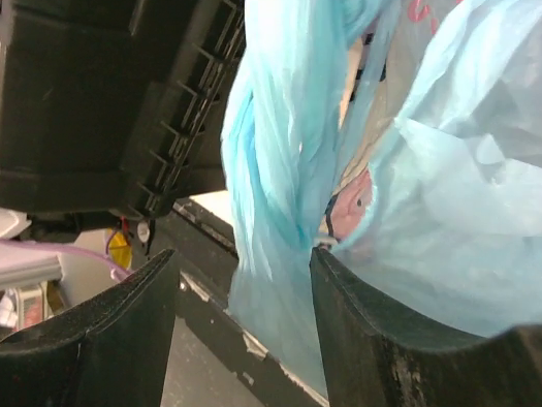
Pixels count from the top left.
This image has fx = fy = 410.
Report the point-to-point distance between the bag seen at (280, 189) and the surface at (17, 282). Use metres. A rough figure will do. 0.83 m
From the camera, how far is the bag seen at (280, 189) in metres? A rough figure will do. 0.14 m
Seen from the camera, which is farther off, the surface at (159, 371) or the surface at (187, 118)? the surface at (187, 118)
